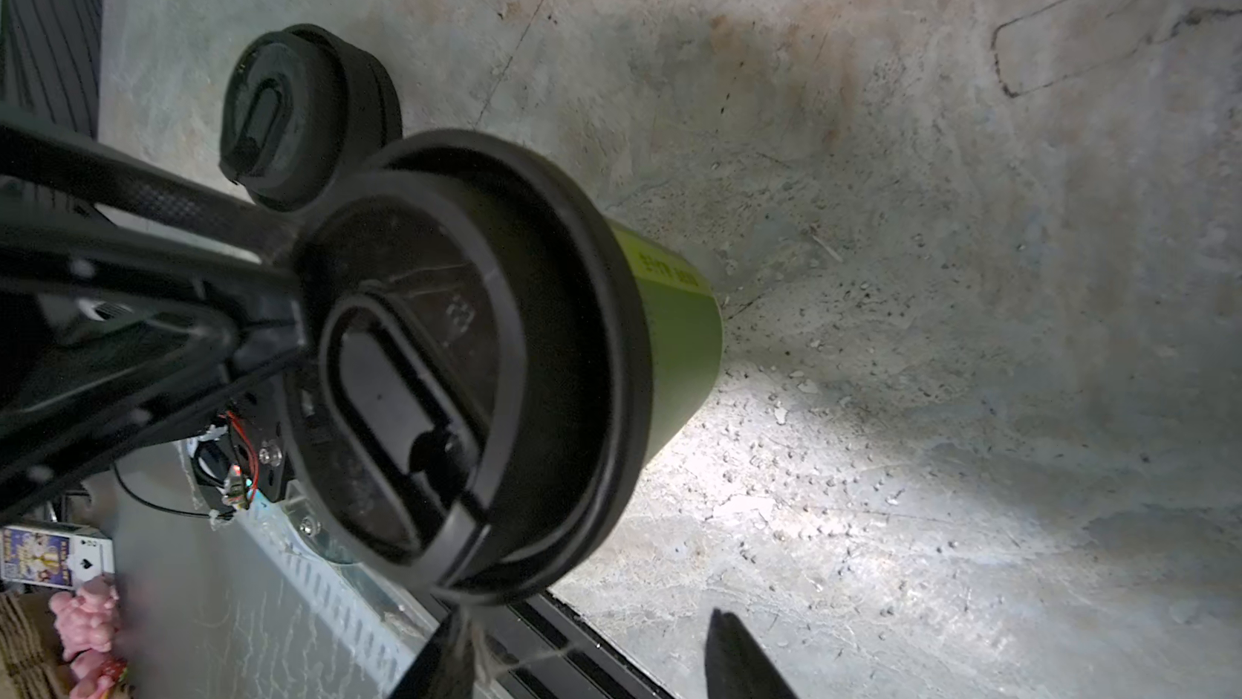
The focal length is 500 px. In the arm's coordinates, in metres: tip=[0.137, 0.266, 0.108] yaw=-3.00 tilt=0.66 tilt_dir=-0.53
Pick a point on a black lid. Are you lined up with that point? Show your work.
Black lid: at (470, 400)
Going straight down, the gripper lands at: (732, 484)
Gap right in the image ≈ -0.013 m
Gap up in the image ≈ 0.044 m
Image right, in the arm's axes = (cos(yaw), sin(yaw)) = (cos(-3.00), sin(-3.00)) = (-0.990, -0.141)
Image up, in the arm's axes = (-sin(yaw), cos(yaw)) = (0.141, -0.990)
Move = gap right × image right + gap up × image up = -0.013 × (-0.990, -0.141) + 0.044 × (0.141, -0.990) = (0.019, -0.042) m
Goal = tip + move = (0.137, 0.266) + (0.019, -0.042) = (0.156, 0.224) m
Length of the move = √(0.019² + (-0.042)²) = 0.046 m
Lined up (within 0.02 m)? 0.046 ≥ 0.02, so no
